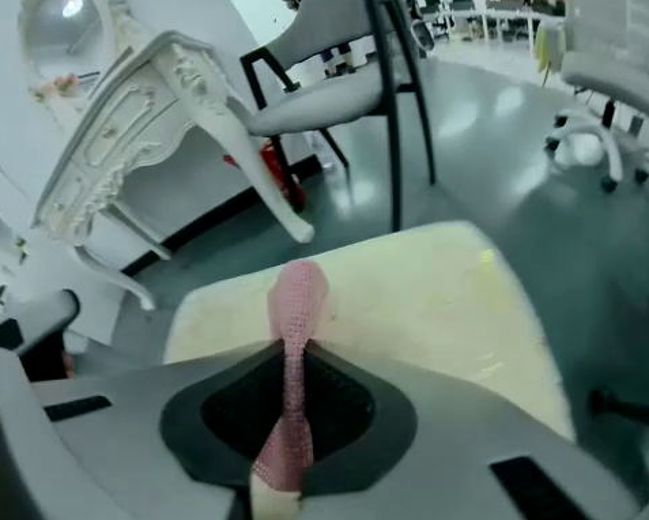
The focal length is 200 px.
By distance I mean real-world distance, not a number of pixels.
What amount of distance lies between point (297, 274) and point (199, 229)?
4.031 ft

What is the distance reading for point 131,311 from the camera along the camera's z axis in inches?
38.80

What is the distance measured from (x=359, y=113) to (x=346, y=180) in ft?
1.869

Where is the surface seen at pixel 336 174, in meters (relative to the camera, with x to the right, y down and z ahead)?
(0.066, -0.412, 0.947)

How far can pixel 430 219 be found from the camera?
0.642 m

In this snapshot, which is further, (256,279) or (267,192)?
(267,192)

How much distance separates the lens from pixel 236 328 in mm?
165

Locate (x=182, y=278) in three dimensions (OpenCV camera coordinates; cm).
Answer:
(-75.5, 11.2, 94.9)

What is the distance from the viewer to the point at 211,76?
447mm

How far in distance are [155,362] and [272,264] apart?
755mm

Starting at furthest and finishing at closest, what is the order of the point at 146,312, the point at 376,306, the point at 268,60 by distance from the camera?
the point at 146,312, the point at 268,60, the point at 376,306

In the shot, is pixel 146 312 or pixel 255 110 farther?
pixel 146 312

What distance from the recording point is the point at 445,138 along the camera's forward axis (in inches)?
33.08

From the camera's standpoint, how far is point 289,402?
0.096 metres

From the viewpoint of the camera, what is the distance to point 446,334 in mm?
114

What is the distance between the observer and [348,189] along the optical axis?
2.811 feet

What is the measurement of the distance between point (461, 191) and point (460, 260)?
702 millimetres

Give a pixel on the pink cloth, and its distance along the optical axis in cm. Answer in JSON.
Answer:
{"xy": [300, 294], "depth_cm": 10.9}
